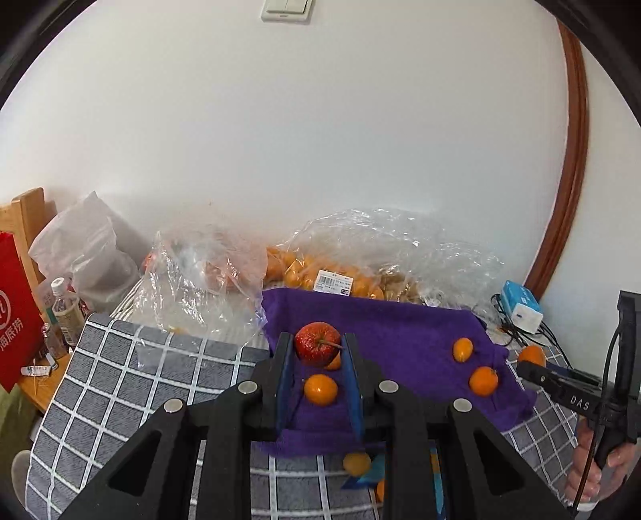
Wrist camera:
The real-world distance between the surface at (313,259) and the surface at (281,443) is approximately 29.6 cm.
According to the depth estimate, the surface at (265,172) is 40.6 cm from the camera.
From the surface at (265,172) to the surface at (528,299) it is 64.2 cm.
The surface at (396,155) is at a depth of 39.9 cm.
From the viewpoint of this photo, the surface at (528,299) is 42.2 cm away.
